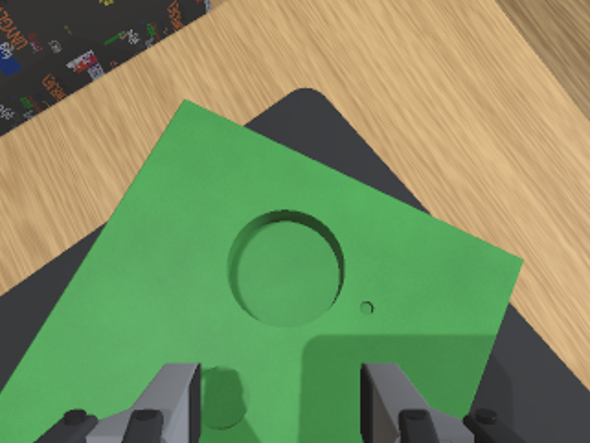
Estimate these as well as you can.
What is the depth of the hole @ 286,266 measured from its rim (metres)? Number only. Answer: 0.018
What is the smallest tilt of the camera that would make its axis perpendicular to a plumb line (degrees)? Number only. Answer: 75
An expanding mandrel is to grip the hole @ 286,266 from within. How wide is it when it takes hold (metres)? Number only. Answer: 0.044
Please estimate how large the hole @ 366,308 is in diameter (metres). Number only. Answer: 0.005
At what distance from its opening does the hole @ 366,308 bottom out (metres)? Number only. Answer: 0.004
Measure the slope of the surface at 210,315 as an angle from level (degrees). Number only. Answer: 0
